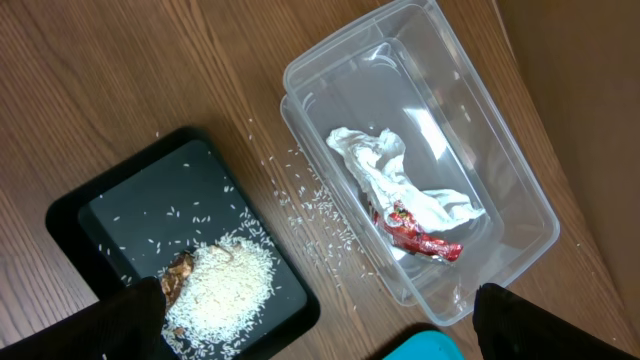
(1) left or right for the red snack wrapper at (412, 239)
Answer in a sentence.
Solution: To line up with the red snack wrapper at (412, 239), the gripper must shift right.
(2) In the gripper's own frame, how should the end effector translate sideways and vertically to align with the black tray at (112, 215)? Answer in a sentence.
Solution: The in-plane displacement from the gripper axis to the black tray at (112, 215) amounts to 0.241 m to the left and 0.127 m down.
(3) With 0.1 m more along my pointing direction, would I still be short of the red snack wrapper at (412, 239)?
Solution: yes
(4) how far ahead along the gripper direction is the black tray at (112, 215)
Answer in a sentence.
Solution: Along the gripper's pointing direction, the black tray at (112, 215) lies ahead of the fingertips by 0.245 m.
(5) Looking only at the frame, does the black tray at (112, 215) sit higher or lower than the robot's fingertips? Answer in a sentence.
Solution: In the frame, the black tray at (112, 215) appears higher than the robot's fingertips.
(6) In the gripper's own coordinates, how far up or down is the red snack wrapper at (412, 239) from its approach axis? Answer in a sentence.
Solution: In the gripper's own frame, the vertical correction needed to align with the red snack wrapper at (412, 239) is 0.169 m down.
